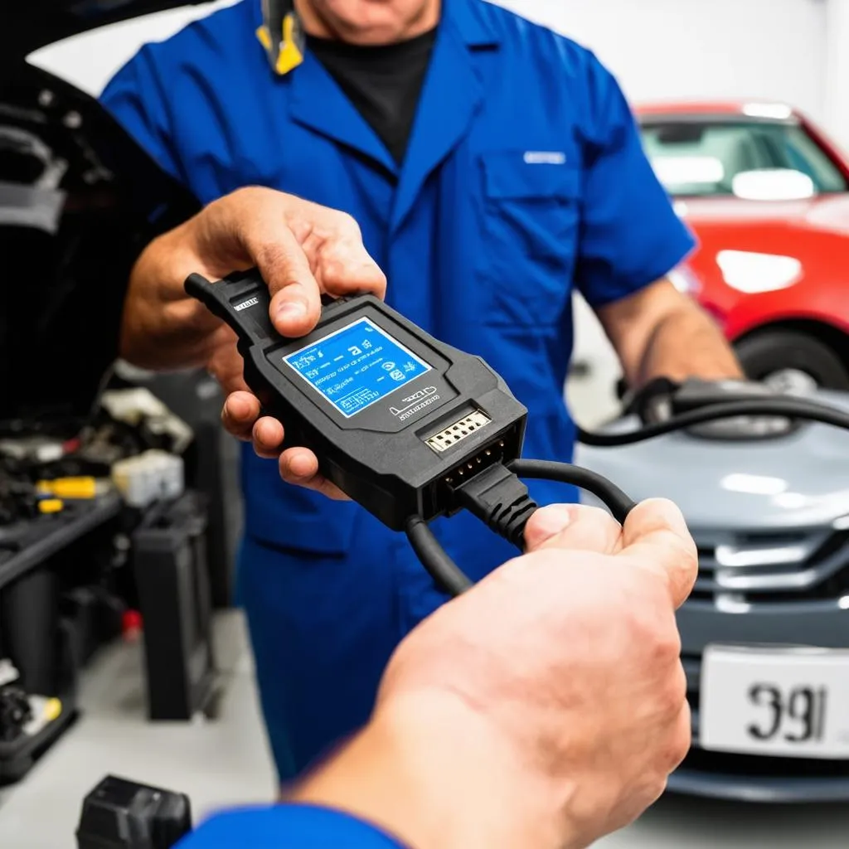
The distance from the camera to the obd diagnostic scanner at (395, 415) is 705 mm.
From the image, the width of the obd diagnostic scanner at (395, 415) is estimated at 88 mm.
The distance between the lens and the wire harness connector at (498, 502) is 675 mm.
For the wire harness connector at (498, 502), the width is 27 mm.
